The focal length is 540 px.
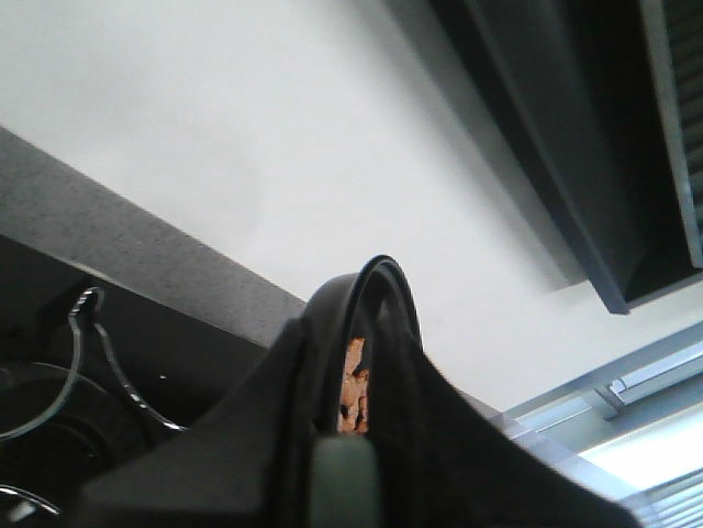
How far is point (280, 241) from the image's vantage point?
58.9 cm

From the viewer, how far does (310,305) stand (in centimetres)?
15.8

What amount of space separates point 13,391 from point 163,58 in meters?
0.242

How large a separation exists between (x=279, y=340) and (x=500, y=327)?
0.817m

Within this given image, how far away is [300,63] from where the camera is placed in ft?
1.391

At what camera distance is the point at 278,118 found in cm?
46.0

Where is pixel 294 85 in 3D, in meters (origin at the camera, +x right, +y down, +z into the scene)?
(-0.047, -0.125, 0.438)

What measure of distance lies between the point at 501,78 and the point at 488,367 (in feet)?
2.308

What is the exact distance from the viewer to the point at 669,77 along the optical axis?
0.459m

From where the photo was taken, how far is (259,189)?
1.708 feet

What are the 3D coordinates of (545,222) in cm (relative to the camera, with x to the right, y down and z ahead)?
(24.1, -2.1, 67.7)

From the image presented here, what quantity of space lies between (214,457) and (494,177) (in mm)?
555

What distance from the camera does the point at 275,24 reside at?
39.5 centimetres

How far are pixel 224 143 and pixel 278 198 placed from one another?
87 mm

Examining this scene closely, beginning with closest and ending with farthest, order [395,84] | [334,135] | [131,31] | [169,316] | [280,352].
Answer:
[280,352]
[131,31]
[169,316]
[395,84]
[334,135]

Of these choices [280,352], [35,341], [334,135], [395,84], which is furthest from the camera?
[334,135]

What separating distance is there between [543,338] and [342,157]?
24.16 inches

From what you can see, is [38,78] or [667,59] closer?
[38,78]

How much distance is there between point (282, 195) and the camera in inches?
21.04

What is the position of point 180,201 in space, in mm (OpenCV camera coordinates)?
(-163, -36, 511)

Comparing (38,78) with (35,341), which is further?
(38,78)

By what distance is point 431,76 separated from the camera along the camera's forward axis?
0.461 metres

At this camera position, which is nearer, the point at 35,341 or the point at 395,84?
the point at 35,341
